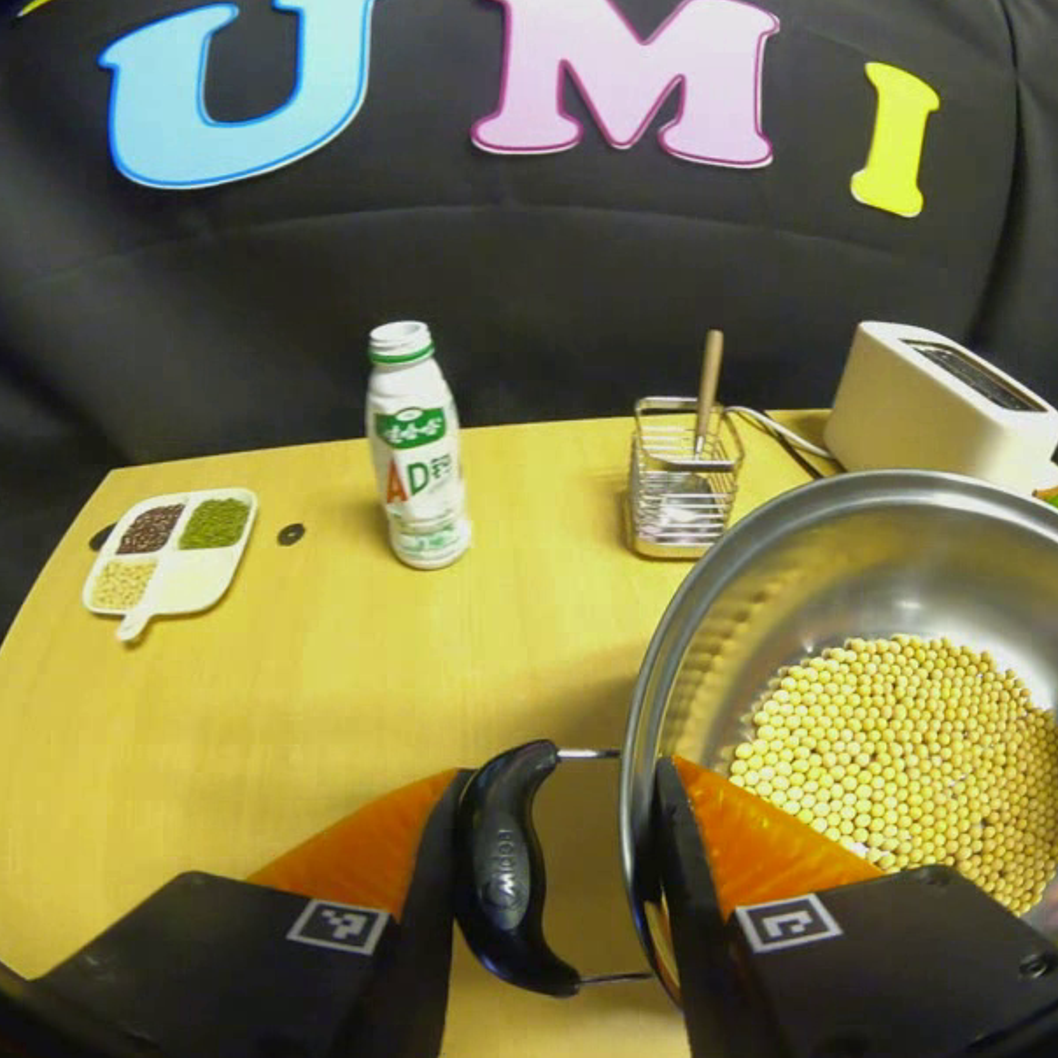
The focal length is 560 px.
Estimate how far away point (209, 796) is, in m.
0.264
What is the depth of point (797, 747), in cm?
19.3
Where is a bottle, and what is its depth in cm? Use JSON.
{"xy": [410, 398], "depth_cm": 34.3}
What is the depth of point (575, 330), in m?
0.652
